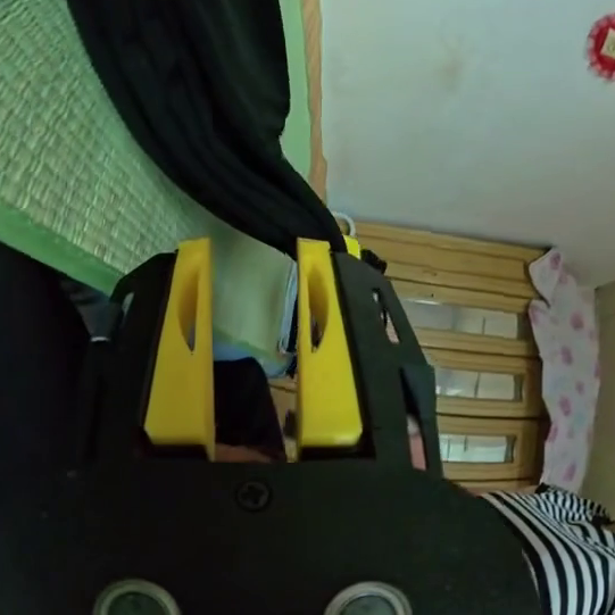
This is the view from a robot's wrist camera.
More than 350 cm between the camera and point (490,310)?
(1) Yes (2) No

2

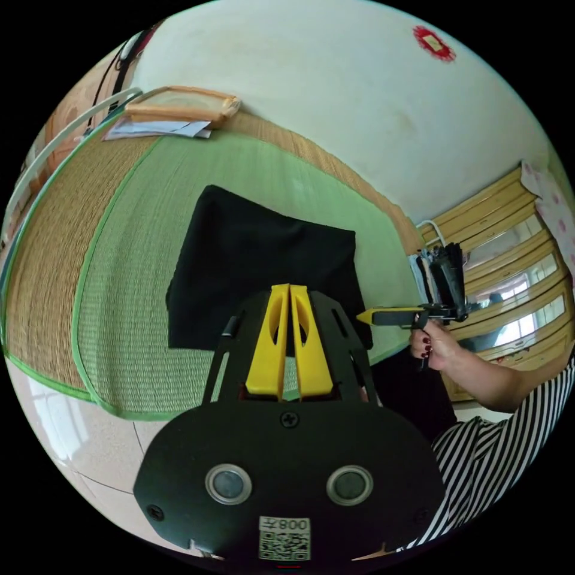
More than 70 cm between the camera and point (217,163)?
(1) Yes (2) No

2

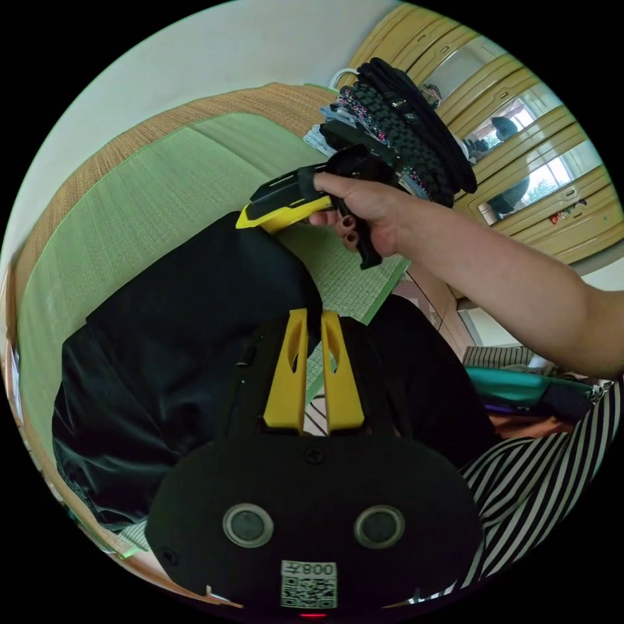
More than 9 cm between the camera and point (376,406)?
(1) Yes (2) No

2

